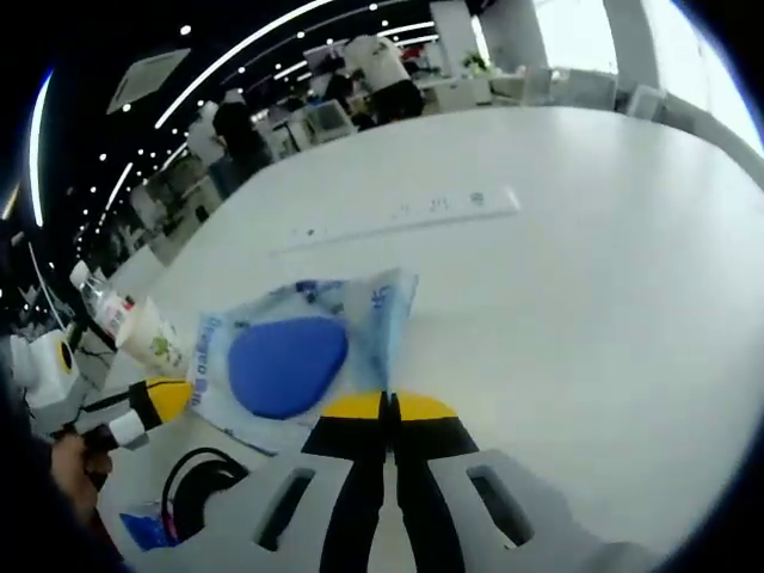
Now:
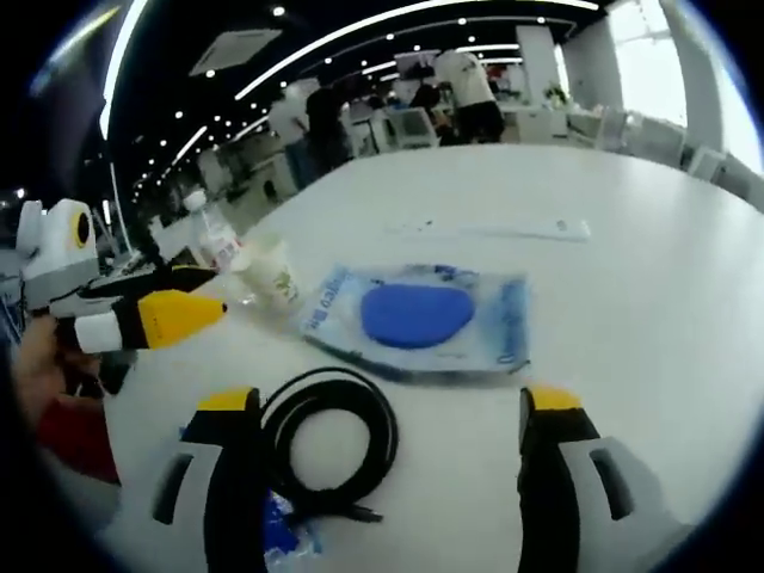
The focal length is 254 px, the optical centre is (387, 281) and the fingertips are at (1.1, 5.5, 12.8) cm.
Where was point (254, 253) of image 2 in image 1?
[134, 318]
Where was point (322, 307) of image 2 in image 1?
[200, 374]
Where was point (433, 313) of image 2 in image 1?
[301, 359]
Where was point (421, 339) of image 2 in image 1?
[290, 403]
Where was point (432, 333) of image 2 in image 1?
[301, 391]
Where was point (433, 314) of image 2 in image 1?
[301, 361]
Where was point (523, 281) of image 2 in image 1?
[394, 285]
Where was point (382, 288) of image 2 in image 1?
[247, 333]
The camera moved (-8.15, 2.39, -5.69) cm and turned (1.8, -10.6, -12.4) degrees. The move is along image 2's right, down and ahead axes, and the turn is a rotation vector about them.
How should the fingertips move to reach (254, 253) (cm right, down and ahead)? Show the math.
Same point in image 1: (134, 318)
Lens distortion: too large to triangulate
Depth: about 26.9 cm
Right of the camera: about -15.7 cm
Down from the camera: about -3.3 cm
From the fingertips = (right, down, depth) - fingertips = (-15.7, -3.3, 26.9) - (1.1, 5.5, 12.8) = (-16.8, -8.8, 14.1) cm
Between the fingers? no
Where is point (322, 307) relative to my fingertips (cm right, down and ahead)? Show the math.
Same point in image 1: (200, 374)
Lens distortion: too large to triangulate
Depth: about 25.5 cm
Right of the camera: about -6.7 cm
Down from the camera: about 2.7 cm
From the fingertips = (right, down, depth) - fingertips = (-6.7, 2.7, 25.5) - (1.1, 5.5, 12.8) = (-7.8, -2.8, 12.7) cm
Between the fingers? no
